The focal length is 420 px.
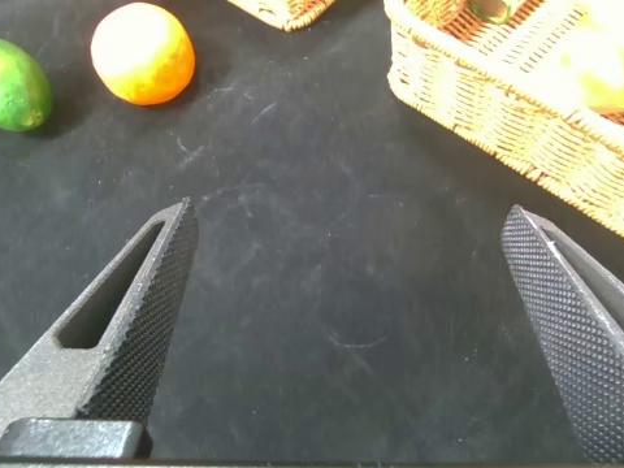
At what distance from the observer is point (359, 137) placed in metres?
0.294

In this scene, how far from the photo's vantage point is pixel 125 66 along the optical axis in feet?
1.002

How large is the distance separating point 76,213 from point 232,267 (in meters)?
0.138

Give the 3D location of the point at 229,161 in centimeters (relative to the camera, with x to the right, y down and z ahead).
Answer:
(-6.0, -5.2, 30.8)

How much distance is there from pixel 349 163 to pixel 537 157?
0.115 meters

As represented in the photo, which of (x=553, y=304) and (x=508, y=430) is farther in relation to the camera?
(x=508, y=430)

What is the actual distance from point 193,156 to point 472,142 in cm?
19.8

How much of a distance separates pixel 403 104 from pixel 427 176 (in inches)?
2.35

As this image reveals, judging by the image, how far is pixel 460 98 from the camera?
0.253 metres

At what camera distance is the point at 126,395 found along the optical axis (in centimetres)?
9.2

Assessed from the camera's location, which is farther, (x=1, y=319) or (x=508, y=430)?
(x=1, y=319)

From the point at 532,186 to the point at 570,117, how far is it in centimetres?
6.5

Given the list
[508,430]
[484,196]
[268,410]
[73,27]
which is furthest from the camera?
[73,27]

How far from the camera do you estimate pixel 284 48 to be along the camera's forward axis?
340 millimetres

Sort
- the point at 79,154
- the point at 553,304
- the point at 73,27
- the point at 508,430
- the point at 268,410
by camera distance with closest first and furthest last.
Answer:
the point at 553,304
the point at 508,430
the point at 268,410
the point at 79,154
the point at 73,27

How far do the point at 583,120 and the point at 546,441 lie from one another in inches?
6.25

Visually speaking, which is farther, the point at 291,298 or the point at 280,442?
the point at 291,298

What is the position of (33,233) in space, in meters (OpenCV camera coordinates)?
(-0.211, 0.000, 0.321)

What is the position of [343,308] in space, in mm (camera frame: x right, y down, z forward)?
(19, 45, 253)

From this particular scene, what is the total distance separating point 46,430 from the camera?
73 mm

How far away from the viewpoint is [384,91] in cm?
30.5

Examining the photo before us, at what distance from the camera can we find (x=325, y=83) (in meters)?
0.318

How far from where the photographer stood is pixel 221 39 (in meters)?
0.359
